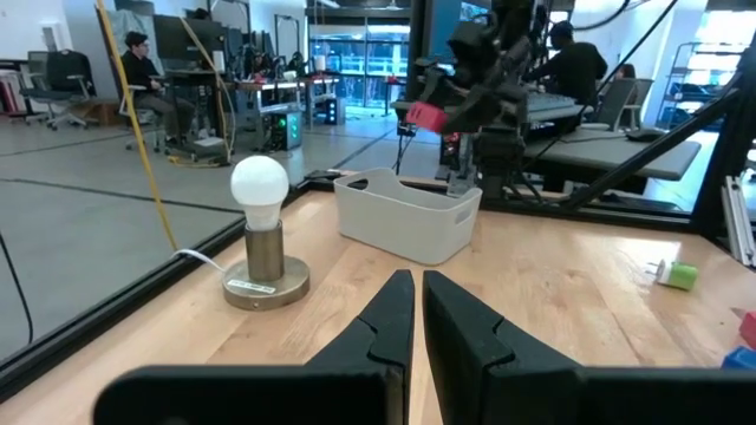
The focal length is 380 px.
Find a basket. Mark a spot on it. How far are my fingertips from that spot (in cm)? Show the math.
Where the fingertips would meet: pixel (416, 283), depth ≈ 11.0 cm
Basket: pixel (416, 223), depth ≈ 49.3 cm
Forward = object depth − fingertip depth = 49.3 − 11.0 = 38.3 cm
Right of the fingertips ≈ 3.5 cm
Down from the fingertips ≈ -1.0 cm
Straight-line distance = √(forward² + right² + down²) = √(38.3² + 3.5² + (-1.0)²) = 38.5 cm
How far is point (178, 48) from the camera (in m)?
3.513
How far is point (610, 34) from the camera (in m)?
3.787
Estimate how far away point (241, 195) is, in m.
0.387
